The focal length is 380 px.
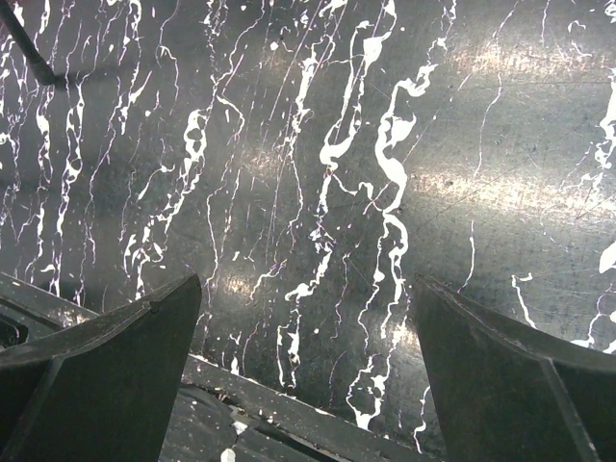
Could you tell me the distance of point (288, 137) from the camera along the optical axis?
28.3 cm

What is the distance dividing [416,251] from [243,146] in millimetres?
156

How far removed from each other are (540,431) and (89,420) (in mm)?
87

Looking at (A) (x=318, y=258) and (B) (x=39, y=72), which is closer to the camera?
(A) (x=318, y=258)

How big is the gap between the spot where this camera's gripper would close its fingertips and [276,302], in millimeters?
137

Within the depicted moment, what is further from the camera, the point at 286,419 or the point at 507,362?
the point at 286,419

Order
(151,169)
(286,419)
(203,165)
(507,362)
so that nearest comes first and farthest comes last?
(507,362) < (286,419) < (203,165) < (151,169)

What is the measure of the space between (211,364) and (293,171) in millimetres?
167

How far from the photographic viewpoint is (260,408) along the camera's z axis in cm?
29.0

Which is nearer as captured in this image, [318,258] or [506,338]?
[506,338]

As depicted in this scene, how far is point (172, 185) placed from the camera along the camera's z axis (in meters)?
0.328

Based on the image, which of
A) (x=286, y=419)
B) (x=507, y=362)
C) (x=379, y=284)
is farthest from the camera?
(x=286, y=419)

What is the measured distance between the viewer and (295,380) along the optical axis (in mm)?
273

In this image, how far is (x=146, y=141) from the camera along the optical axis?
0.343m

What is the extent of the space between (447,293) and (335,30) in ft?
0.742

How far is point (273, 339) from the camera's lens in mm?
281

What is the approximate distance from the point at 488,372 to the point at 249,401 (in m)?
0.246

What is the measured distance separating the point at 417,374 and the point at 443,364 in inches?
5.29

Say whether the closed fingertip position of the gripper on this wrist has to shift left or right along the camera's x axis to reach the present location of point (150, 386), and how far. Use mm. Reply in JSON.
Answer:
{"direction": "left", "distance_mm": 42}

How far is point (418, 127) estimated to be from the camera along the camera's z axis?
244 millimetres

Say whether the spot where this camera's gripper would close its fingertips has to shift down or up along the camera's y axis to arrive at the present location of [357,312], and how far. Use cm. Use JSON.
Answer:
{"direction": "down", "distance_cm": 3.3}

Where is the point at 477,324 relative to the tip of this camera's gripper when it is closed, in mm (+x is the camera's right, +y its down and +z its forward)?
(44, 3, -56)

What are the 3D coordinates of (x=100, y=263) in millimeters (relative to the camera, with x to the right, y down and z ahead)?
(-201, 27, 362)

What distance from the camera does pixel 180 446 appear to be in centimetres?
31.6

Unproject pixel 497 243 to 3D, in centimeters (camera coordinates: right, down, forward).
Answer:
(11.2, 0.5, 22.2)

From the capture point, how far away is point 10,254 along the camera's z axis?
425 millimetres

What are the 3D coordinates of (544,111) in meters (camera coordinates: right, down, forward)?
(0.136, -0.071, 0.215)
